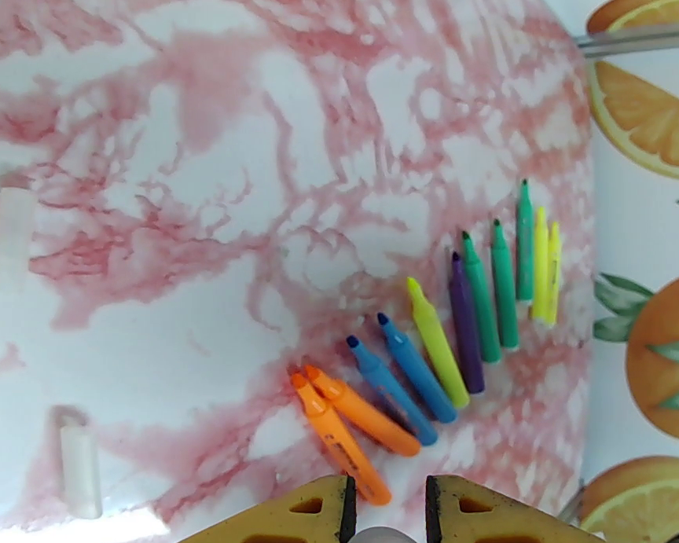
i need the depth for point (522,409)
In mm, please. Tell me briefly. Point (522,409) is at a depth of 514 mm.
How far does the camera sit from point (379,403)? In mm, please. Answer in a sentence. In this image, the depth of point (379,403) is roughly 331 mm.
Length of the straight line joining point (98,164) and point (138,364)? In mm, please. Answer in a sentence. Point (138,364) lies at a distance from point (98,164) of about 82 mm.
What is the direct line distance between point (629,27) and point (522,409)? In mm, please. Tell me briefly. The distance separating point (629,27) and point (522,409) is roughly 607 mm.
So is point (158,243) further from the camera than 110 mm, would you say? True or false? true
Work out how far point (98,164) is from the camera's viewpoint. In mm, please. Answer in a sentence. From the look of it, point (98,164) is 190 mm from the camera.
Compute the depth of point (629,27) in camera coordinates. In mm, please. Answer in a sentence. The distance from the camera to point (629,27) comes out to 673 mm.
